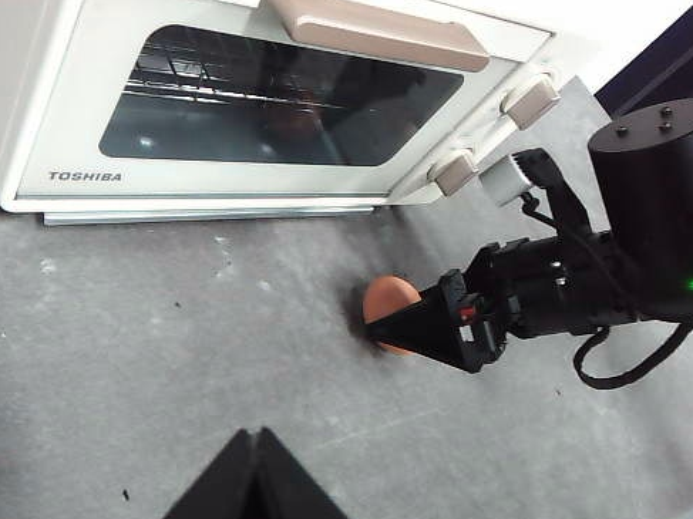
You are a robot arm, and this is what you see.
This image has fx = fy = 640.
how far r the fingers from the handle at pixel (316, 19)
About 205 millimeters
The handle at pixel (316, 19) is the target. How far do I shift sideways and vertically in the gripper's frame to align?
Right 24 millimeters / up 83 millimeters
